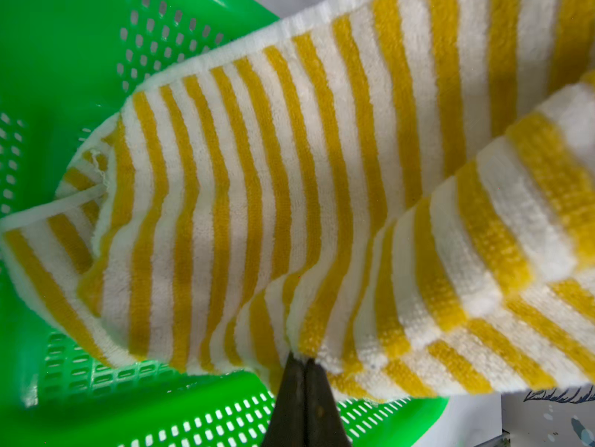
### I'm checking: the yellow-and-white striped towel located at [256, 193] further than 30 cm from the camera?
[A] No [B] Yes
A

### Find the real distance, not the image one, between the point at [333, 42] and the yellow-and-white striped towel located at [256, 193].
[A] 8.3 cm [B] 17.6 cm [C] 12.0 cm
A

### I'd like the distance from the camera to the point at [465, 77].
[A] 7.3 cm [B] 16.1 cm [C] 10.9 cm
C

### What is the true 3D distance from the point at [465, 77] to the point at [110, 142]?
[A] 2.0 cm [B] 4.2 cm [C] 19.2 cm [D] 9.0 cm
C

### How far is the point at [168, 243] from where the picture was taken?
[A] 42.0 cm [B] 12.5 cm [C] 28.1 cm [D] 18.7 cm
B

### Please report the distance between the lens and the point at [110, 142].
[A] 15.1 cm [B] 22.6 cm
A

